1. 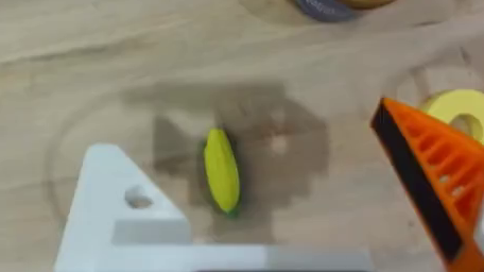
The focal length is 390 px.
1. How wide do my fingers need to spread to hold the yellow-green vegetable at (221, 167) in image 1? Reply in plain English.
The estimated width of the yellow-green vegetable at (221, 167) in image 1 is 0.033 m.
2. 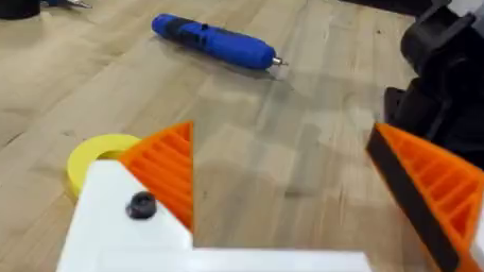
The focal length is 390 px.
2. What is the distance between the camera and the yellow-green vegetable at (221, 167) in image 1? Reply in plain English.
From where the picture was taken, the yellow-green vegetable at (221, 167) in image 1 is about 0.400 m away.
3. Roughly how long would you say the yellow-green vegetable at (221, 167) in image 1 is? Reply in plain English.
In the real world, the longest dimension of the yellow-green vegetable at (221, 167) in image 1 is about 0.088 m.
